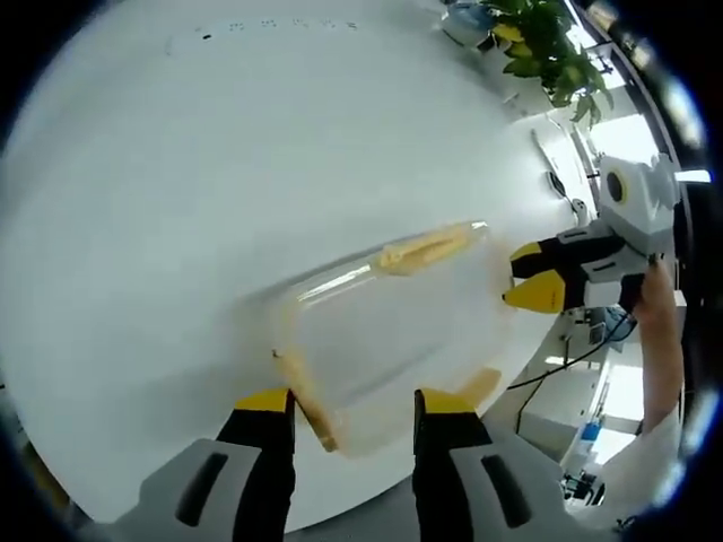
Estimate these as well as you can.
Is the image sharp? No, it is rather soft and blurry, with bright glare at the right.
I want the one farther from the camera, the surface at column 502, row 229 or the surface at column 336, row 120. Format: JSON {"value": "surface at column 502, row 229"}
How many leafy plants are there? There is one leafy plant, near the top right.
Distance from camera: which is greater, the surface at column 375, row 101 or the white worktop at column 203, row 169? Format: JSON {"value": "surface at column 375, row 101"}
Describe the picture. A wide-angle view shows black and grey grippers with yellow tips around a clear container with tan pieces on its edges, on a white surface, with a plant and a person's arm at the right.
